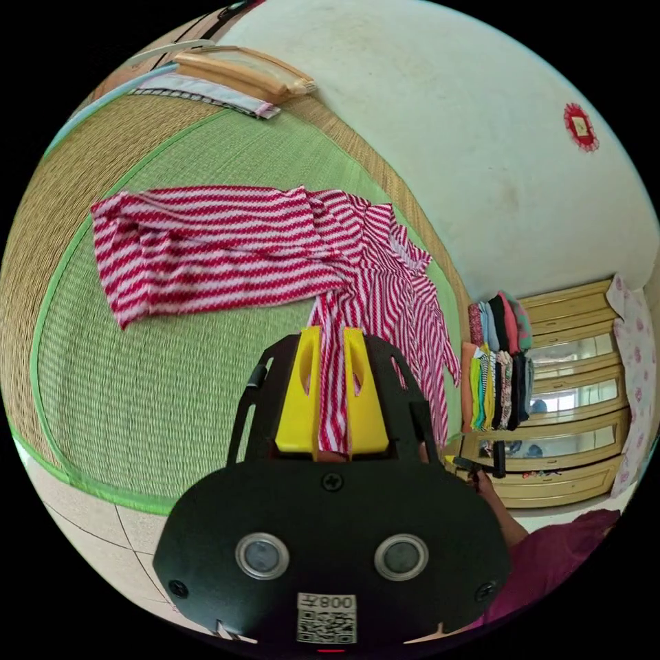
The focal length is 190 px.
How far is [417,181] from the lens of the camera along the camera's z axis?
0.886m

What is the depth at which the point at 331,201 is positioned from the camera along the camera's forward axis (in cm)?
44.6

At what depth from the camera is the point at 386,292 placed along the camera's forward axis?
0.555 meters

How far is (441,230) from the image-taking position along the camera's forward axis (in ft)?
3.868

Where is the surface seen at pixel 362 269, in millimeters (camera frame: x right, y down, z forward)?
(76, -181, 492)

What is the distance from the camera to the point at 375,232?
1.865 feet

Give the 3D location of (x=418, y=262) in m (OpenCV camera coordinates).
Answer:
(0.370, -0.327, 0.763)

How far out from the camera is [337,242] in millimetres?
444

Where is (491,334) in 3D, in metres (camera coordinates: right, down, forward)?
(1.401, -0.022, 1.369)

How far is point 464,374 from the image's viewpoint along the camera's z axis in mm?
1047

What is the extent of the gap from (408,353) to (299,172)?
623 mm

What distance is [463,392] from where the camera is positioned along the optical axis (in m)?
1.027

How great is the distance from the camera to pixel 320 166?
17.43 inches
